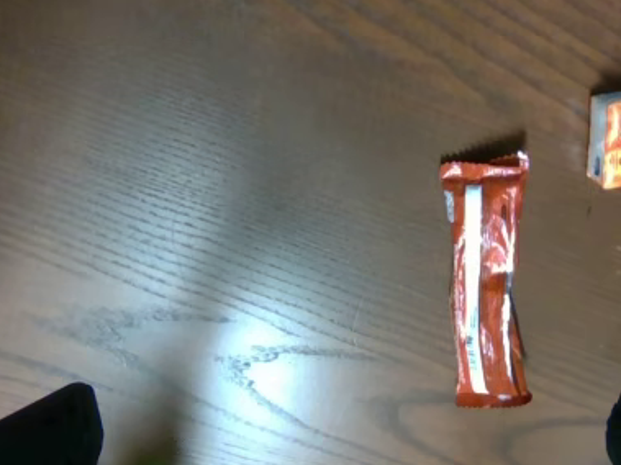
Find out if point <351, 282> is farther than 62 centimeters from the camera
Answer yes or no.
No
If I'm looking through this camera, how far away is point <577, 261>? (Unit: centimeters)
About 34.4 centimeters
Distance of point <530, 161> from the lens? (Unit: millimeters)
About 319 millimeters
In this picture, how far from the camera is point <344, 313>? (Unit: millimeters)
About 353 millimeters
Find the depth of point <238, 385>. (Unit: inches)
About 14.6 inches
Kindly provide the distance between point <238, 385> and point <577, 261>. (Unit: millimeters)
About 245 millimeters
